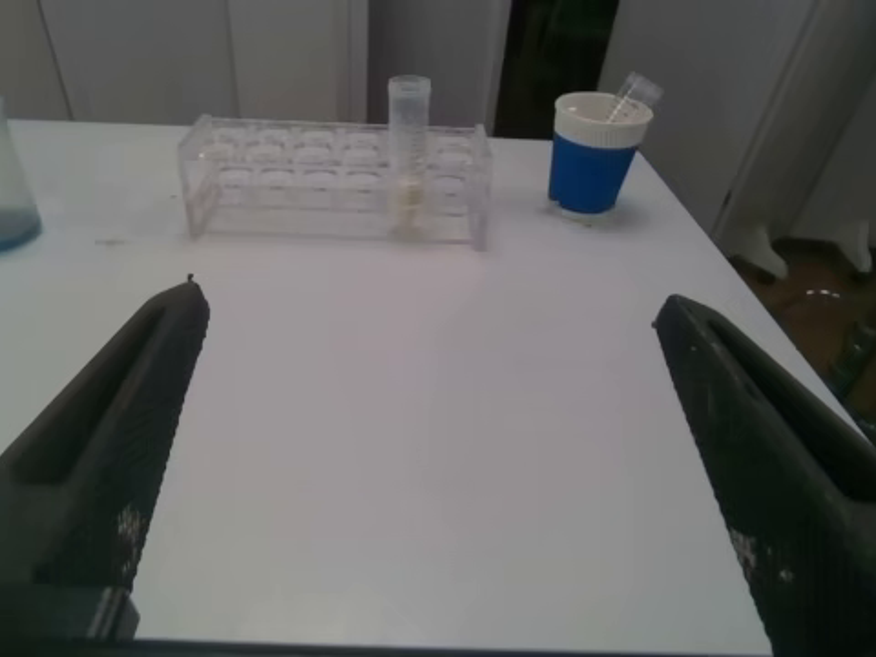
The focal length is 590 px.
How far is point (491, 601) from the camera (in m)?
0.256
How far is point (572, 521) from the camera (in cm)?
28.7
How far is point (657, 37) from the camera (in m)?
1.377
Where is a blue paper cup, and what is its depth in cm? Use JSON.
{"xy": [595, 145], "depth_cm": 47.3}
